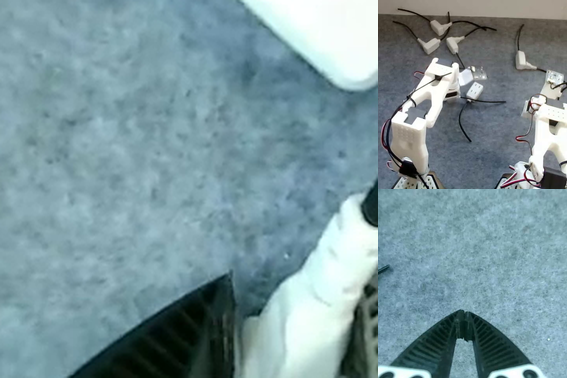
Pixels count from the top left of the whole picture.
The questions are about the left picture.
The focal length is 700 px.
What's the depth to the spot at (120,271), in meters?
Roughly 0.131 m.
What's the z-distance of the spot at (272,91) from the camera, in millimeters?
Roughly 114 mm.
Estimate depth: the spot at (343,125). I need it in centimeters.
Roughly 11.5 cm.
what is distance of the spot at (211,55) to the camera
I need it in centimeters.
Roughly 11.3 cm.
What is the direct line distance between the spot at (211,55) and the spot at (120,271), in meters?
Roughly 0.044 m.
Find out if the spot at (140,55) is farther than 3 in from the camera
Yes.
